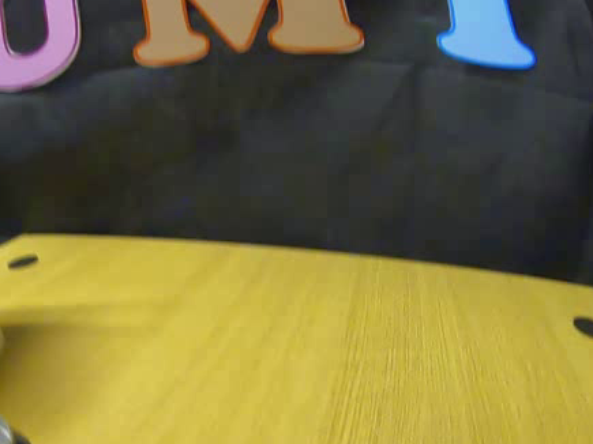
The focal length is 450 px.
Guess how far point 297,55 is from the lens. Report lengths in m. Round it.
0.68

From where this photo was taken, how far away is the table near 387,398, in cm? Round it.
33

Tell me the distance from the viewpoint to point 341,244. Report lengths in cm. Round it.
77

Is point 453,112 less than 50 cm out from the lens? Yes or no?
no

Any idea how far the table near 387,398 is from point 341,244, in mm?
451

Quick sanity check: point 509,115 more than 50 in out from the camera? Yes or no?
no

